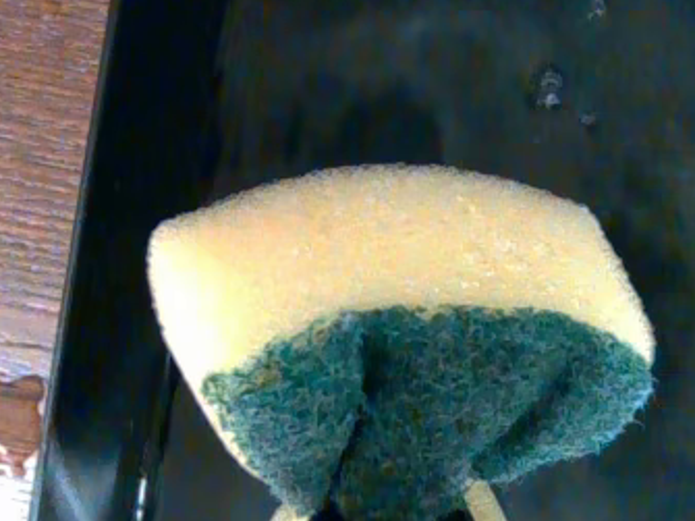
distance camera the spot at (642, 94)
13.1cm
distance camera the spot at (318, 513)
7.6cm
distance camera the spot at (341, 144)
13.6cm
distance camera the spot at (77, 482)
12.1cm
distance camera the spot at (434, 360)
6.4cm
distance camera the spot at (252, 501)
14.7cm
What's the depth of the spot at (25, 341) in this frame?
14.9cm
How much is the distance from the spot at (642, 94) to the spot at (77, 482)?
12.9cm
